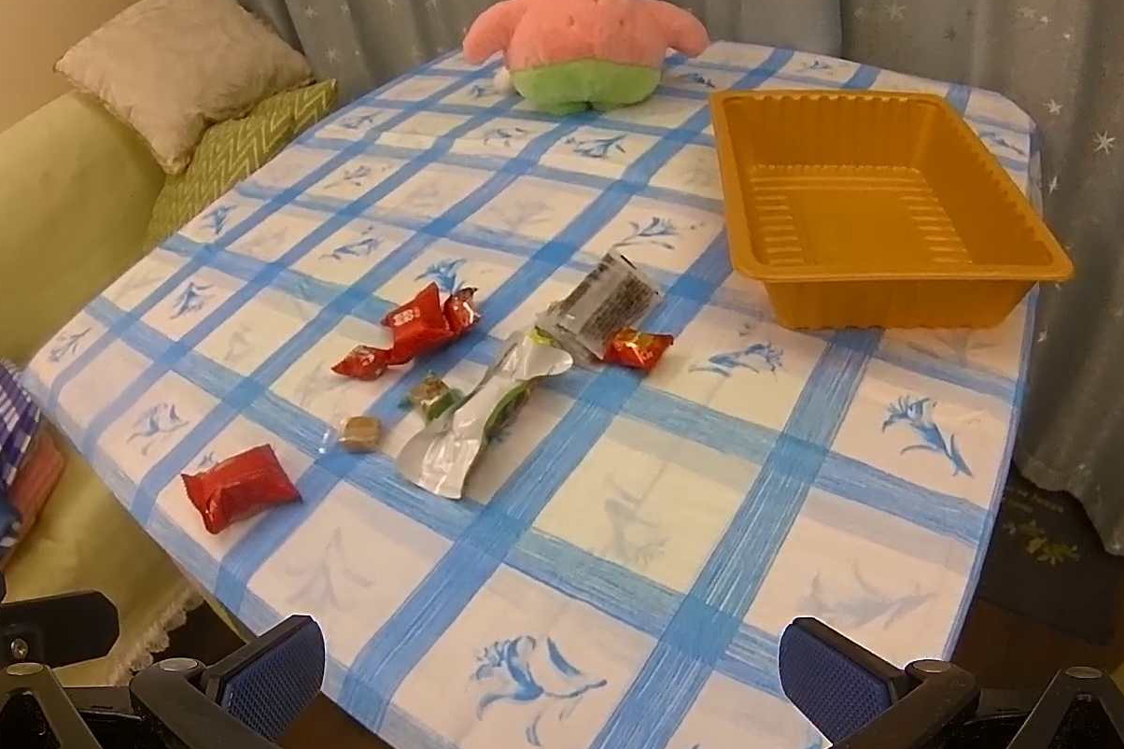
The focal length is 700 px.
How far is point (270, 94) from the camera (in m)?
1.29
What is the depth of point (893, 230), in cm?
47.4
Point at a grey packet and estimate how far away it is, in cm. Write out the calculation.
Location: (609, 296)
Endpoints: (574, 288), (619, 332)
Apparent size = √((619 - 574)² + (332 - 288)²) = 63 px
Actual size ≈ 3.9 cm
Depth = focal length × actual size / apparent size = 700 × 3.9 / 63 = 43.3 cm
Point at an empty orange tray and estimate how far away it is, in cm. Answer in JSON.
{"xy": [879, 207], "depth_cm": 49.4}
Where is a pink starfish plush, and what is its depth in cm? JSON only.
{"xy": [586, 15], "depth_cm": 59.0}
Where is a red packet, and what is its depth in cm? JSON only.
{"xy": [237, 486], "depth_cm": 37.5}
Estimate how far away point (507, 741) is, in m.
0.28
